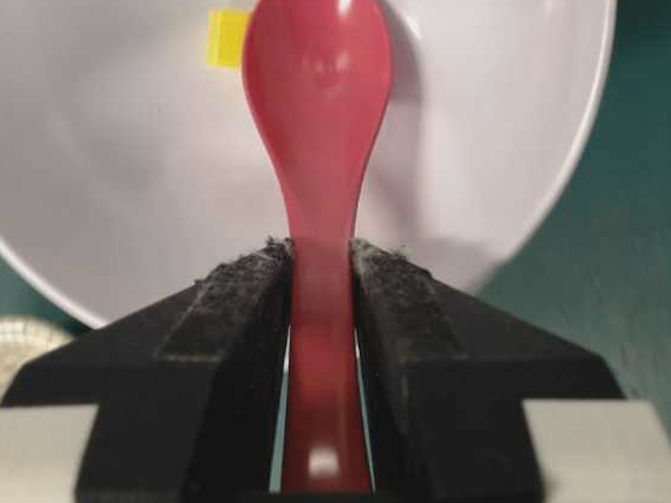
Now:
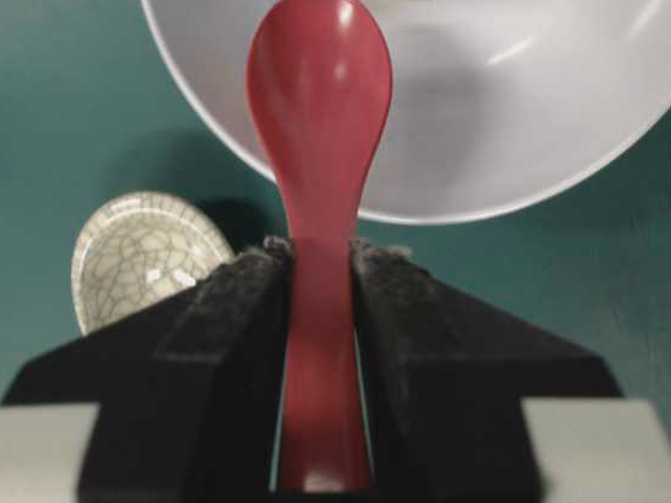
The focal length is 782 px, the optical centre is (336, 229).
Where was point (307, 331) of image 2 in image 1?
moved
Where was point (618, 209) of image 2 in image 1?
[536, 299]
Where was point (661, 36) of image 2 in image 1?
[541, 133]
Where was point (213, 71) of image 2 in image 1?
[47, 195]
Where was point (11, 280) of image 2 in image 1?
out of view
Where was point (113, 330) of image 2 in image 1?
on the gripper
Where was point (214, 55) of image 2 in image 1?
[49, 176]
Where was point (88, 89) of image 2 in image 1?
out of view
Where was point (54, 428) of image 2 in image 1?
on the gripper
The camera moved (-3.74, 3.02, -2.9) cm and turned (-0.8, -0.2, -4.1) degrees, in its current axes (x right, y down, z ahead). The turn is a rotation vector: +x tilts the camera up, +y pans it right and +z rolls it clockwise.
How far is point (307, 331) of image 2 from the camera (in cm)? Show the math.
Same point in image 1: it moved, so can't triangulate
Depth ≈ 15.2 cm
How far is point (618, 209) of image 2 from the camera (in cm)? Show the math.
Same point in image 1: (536, 299)
Lens distortion: small
With the camera's turn undone = (536, 299) rotated by (0.8, 0.2, 4.1) degrees = (534, 302)
Disparity in y = 302 - 209 = 93 px
Pixels from centre = 302 - 229 = 73 px
Depth = (focal length · move down - pixels from centre · move ahead) / disparity = (782 · 3.02 - 73 · (-2.9)) / 93 = (2361.64 - (-211.7)) / 93 = 2573.34 / 93 = 27.7 cm
